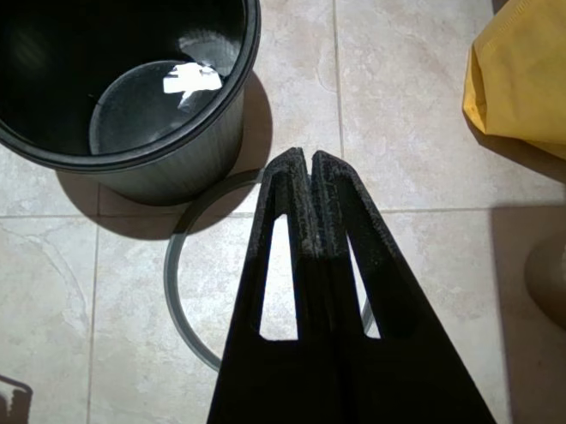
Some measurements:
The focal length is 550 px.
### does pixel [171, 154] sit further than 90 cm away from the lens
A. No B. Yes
A.

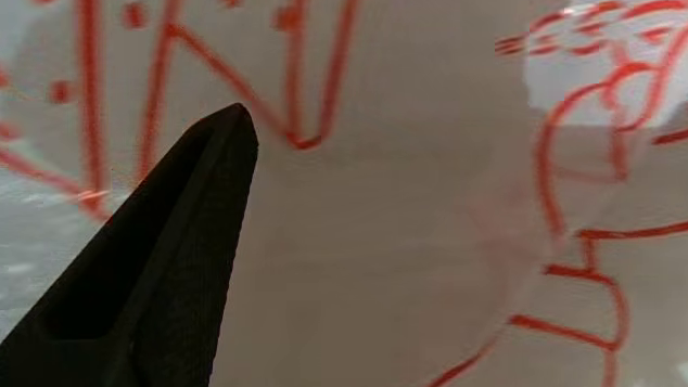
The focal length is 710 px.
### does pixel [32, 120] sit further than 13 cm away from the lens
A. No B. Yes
B.

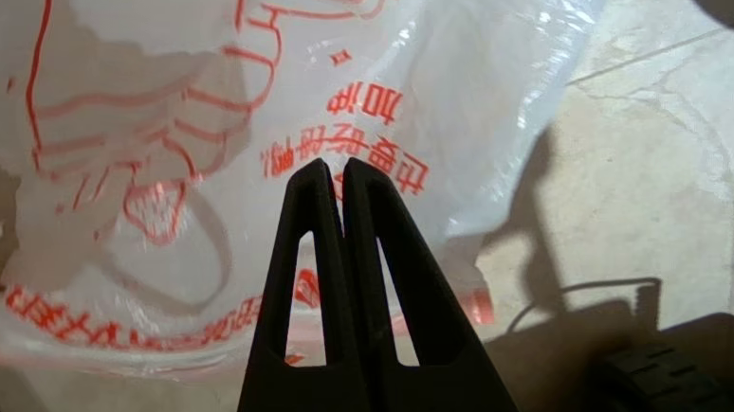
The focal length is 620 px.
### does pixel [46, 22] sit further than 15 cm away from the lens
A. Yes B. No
A.

